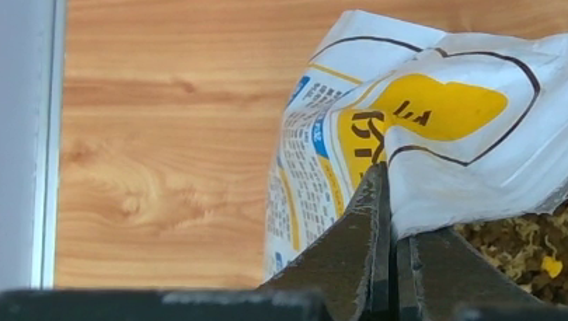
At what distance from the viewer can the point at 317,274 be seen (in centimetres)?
8.8

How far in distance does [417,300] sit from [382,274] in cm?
1.5

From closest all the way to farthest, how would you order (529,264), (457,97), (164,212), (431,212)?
(431,212), (457,97), (529,264), (164,212)

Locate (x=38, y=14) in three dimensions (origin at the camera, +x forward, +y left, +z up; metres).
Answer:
(0.540, 0.201, 0.123)

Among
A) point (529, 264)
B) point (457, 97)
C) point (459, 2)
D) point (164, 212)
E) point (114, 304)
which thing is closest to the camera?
point (114, 304)

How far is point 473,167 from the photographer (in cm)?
12.1

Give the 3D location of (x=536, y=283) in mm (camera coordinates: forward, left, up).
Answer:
(277, -119, -59)

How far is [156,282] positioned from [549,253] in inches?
12.23

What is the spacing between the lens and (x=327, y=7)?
1.441ft

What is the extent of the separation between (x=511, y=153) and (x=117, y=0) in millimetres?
446

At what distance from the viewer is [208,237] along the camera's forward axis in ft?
1.558

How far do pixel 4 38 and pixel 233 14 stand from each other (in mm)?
200

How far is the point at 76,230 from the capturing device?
1.703 feet

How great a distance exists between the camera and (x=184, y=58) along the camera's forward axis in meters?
0.484

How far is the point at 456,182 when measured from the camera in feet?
0.381

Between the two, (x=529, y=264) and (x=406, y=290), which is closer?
(x=406, y=290)

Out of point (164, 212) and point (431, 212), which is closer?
point (431, 212)

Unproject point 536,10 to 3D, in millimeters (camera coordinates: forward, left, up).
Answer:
(382, -170, 101)

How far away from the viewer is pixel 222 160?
1.544 feet

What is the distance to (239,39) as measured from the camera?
0.467 metres

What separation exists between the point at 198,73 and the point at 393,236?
0.391m

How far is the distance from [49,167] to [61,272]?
84 millimetres

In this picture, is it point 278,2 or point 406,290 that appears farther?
point 278,2
